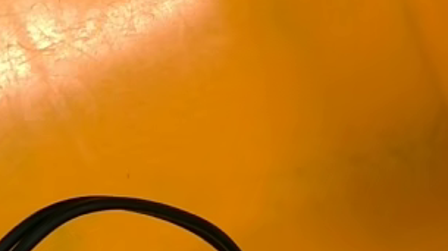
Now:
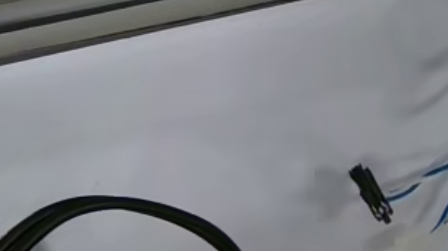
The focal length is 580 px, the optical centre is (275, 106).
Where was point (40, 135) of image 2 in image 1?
out of view
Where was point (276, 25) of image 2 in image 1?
out of view
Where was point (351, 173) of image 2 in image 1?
out of view
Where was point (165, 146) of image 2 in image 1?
out of view
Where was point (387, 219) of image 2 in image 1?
out of view
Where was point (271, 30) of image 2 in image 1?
out of view
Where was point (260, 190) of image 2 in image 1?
out of view
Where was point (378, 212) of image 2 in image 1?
out of view
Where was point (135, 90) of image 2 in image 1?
out of view
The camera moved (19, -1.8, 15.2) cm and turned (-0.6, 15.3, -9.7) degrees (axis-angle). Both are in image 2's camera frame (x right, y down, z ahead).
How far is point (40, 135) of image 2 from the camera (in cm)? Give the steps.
Match in image 1: out of view, so can't triangulate
Depth ≈ 12.6 cm
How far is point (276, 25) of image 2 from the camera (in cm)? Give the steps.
Match in image 1: out of view, so can't triangulate
Depth ≈ 13.1 cm
